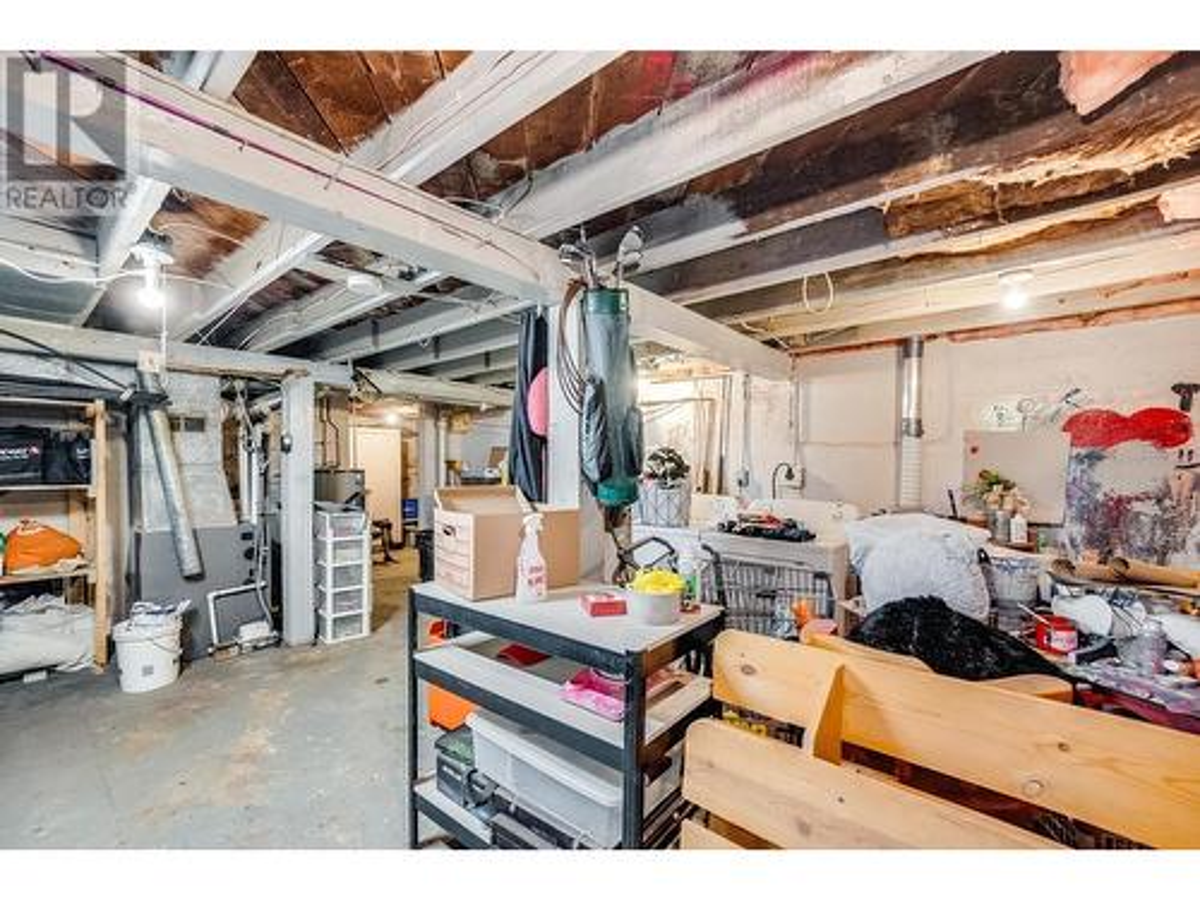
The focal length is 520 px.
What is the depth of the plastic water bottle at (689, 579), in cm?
181.1
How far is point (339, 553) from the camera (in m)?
4.318
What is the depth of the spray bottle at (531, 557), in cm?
158.8
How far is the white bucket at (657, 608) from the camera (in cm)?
139.7
